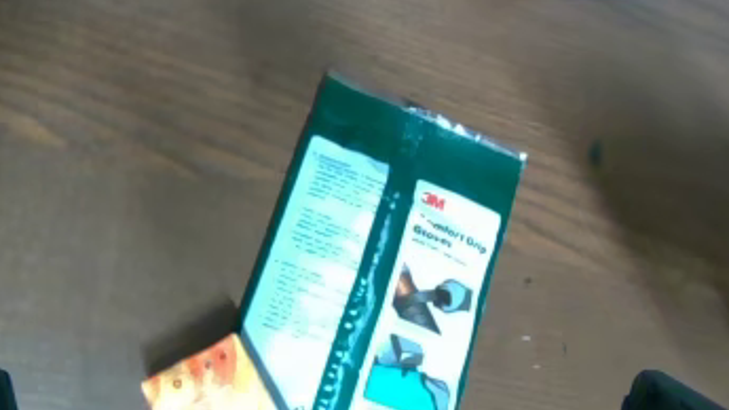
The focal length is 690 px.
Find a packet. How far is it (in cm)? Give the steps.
Location: (377, 261)
Edge pixels: (243, 307), (463, 387)
Apparent size = √((463 − 243)² + (387 − 307)²) = 234 px
True size ≈ 13.6 cm
Depth = focal length × true size / apparent size = 690 × 13.6 / 234 = 40.1 cm
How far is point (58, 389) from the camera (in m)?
0.349
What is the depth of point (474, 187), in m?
0.436
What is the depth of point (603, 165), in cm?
47.4
